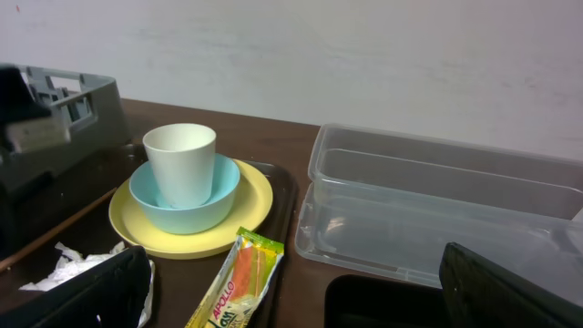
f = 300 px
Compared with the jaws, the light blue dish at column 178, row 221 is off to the left.
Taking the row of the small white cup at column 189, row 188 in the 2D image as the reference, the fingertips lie below it.
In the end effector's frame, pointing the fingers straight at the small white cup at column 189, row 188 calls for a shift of 11 centimeters left and 8 centimeters down.
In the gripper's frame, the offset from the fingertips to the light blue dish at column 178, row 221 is 11 centimeters left, 11 centimeters down and 17 centimeters forward.
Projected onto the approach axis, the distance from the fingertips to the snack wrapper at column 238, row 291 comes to 11 centimeters.
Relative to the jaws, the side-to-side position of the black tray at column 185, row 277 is 10 centimeters left.
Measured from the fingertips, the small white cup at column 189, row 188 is 24 centimeters away.
